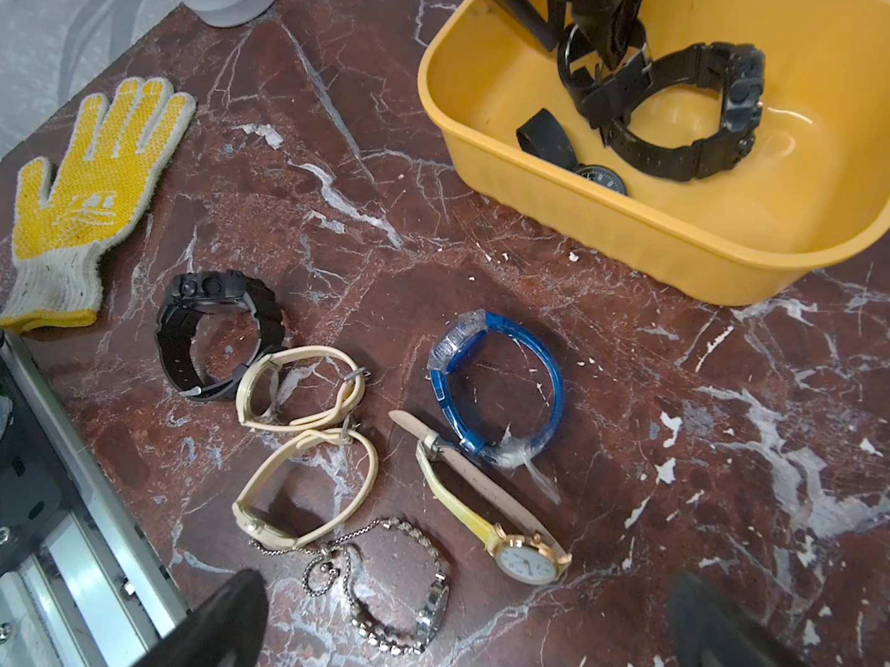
Prompt: Splitting the photo down the middle, which half would be safe to throw away if the part of the yellow storage box at (722,250) is needed, left or right?
Response: Left.

Prompt: Which way should the gripper move sideways to bump into the big black watch at (689,108), right or left, from the camera's view?
Response: Right.

